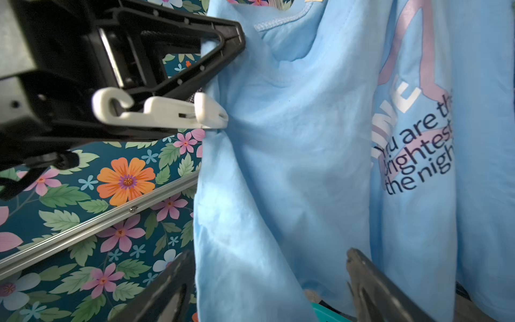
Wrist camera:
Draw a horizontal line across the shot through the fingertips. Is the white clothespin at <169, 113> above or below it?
above
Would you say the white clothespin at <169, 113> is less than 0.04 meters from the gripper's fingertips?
no
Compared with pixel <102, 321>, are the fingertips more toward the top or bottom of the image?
top
